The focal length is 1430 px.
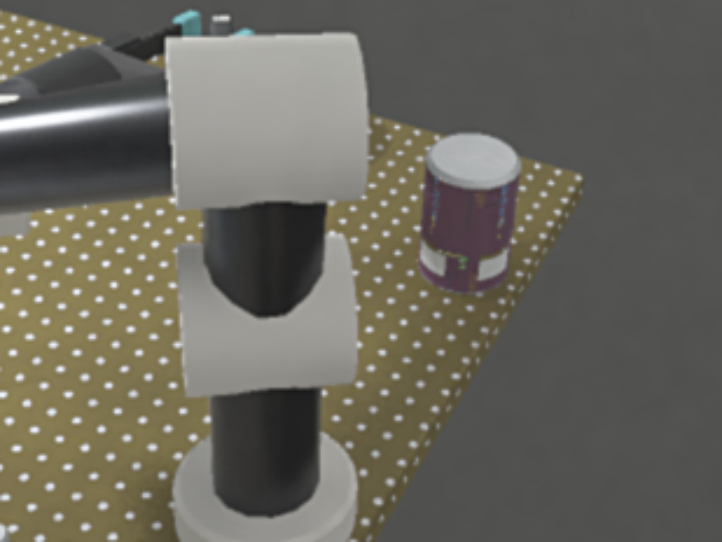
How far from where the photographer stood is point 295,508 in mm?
905

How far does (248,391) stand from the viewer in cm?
83.8

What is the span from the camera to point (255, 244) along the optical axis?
0.767 metres

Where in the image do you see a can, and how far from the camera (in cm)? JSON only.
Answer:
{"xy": [468, 213], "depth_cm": 108.7}

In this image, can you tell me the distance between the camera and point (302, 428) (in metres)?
0.868

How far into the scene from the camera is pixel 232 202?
744 mm
